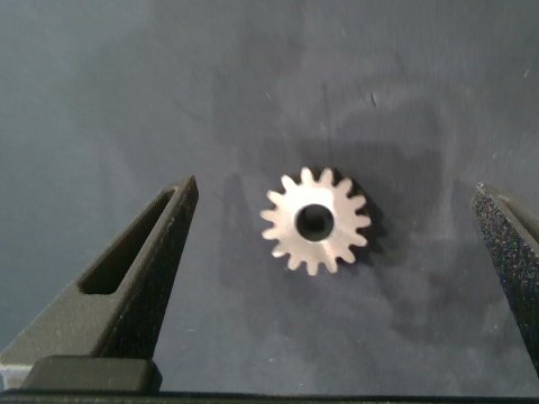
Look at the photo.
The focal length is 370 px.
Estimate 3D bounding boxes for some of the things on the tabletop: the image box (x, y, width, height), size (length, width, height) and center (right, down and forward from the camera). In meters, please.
metal gear: [261, 167, 111, 109], [0.040, 0.039, 0.024], [0.020, 0.006, 0.151] m

